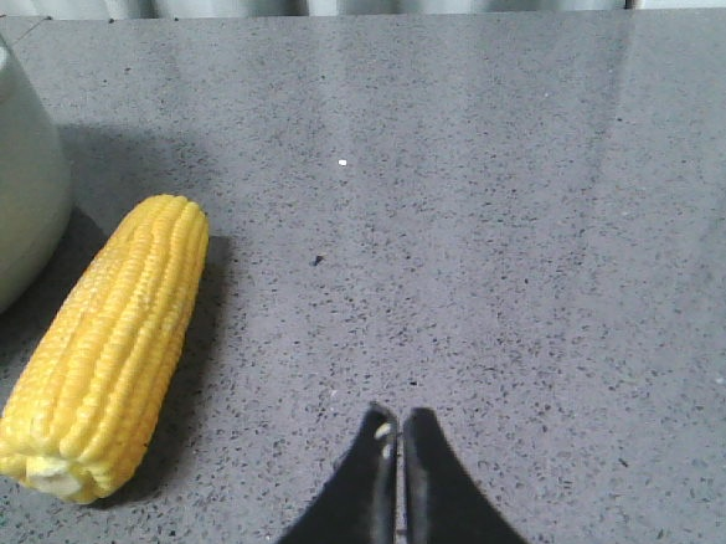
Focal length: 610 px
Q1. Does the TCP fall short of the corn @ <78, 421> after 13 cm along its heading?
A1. No

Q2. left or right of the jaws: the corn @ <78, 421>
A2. Left

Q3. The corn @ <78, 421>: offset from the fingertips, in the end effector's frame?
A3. 11.1 cm to the left, then 4.7 cm down, then 8.4 cm forward

